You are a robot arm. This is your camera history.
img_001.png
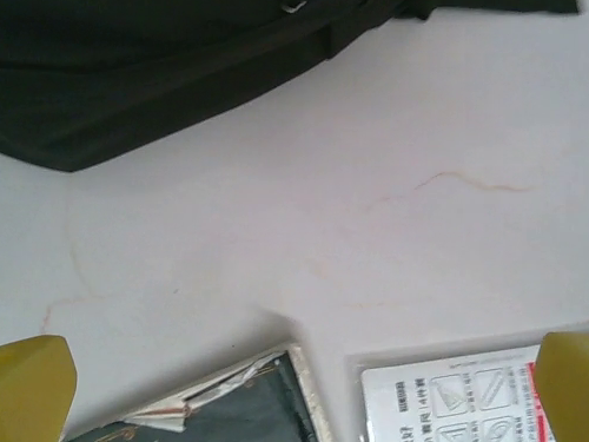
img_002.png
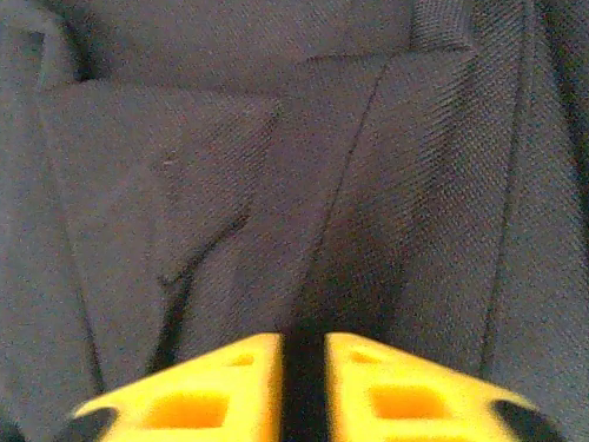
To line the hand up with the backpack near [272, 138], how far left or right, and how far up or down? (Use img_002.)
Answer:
left by 1cm and up by 4cm
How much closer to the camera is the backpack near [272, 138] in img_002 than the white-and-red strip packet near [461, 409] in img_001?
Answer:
20cm
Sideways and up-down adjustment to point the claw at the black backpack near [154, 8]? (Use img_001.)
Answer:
left by 7cm and up by 5cm
